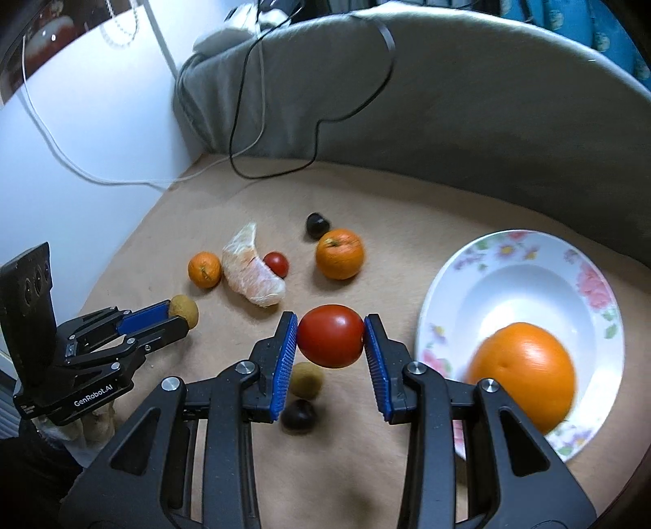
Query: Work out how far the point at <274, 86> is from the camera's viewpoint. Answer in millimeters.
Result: 258 mm
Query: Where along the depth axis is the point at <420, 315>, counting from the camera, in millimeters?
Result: 178 mm
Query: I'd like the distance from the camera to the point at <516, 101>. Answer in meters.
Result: 0.134 m
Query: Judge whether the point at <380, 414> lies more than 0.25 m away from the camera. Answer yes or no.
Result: no
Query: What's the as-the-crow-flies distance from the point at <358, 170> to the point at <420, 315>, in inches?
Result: 7.7 in
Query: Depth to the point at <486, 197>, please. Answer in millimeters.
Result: 228 mm
